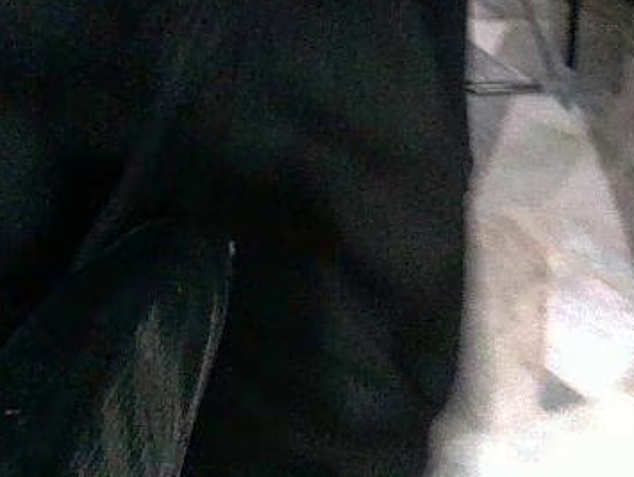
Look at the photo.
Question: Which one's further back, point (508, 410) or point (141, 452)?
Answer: Point (508, 410)

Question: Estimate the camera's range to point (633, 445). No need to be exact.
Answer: 31 in

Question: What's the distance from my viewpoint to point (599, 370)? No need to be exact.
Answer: 33 in

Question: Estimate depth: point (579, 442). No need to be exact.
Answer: 31 in

